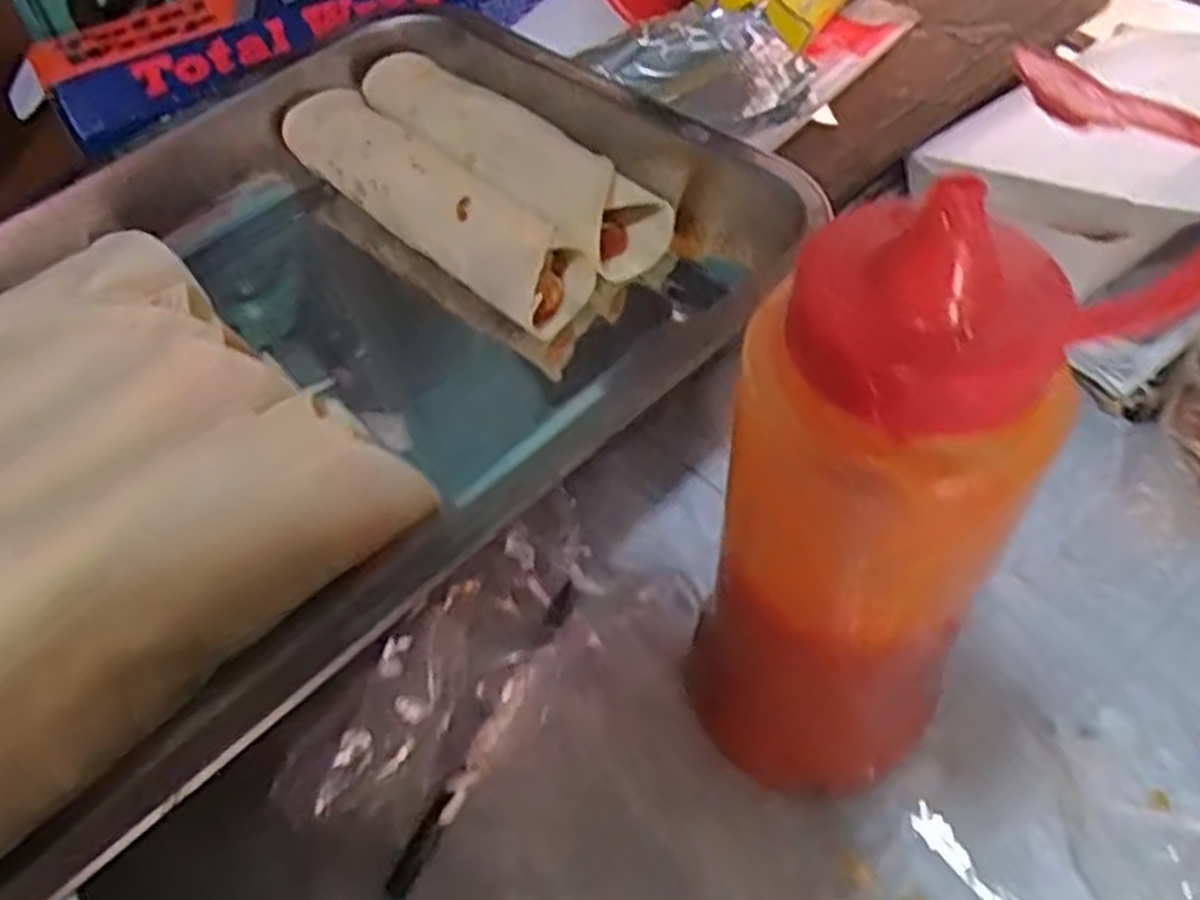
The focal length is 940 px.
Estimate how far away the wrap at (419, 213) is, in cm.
37.6
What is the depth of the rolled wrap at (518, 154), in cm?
38.6
